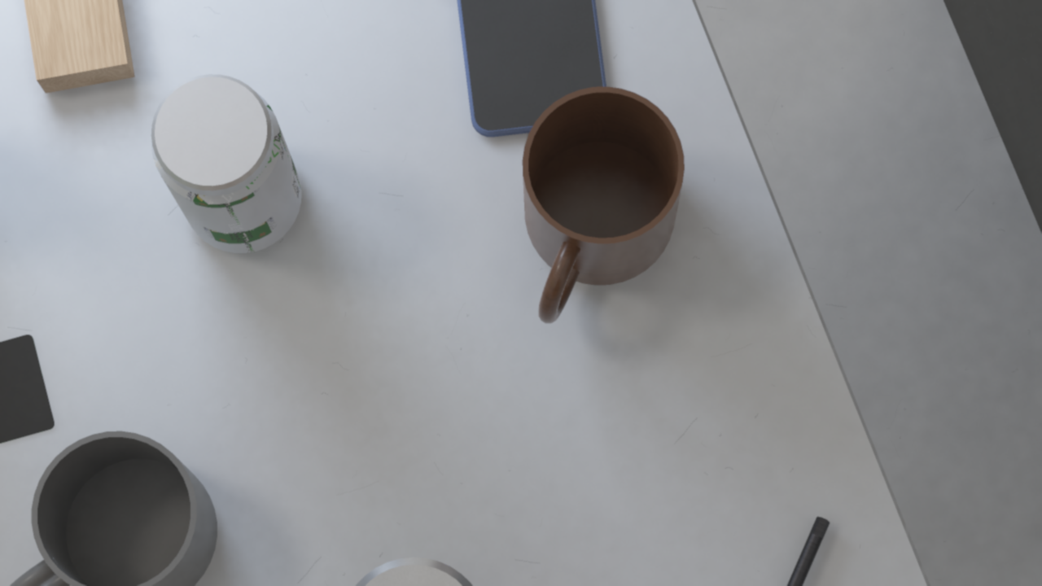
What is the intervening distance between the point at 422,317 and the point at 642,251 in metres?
0.133

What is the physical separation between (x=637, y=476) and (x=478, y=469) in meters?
0.085

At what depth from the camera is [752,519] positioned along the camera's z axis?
4.608ft

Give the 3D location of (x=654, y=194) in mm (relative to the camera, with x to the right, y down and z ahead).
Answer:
(73, -54, 1437)

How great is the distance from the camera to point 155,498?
55.38 inches

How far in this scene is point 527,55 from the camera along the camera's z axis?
4.754ft

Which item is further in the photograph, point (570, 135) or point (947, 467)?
point (947, 467)

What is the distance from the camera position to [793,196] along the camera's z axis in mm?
2309

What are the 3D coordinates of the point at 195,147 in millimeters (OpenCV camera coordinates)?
(-161, -72, 1305)

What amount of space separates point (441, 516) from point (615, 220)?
0.611ft

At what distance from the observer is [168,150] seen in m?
1.305

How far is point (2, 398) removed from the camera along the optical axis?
55.97 inches

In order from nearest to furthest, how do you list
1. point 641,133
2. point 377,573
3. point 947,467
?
point 377,573 → point 641,133 → point 947,467

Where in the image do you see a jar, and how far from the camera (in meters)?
(226, 163), 1.303 meters

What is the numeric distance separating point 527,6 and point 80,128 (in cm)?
25.5

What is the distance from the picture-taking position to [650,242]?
1.363 m

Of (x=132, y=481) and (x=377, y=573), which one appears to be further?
(x=132, y=481)

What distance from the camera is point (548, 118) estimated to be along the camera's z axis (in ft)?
4.430
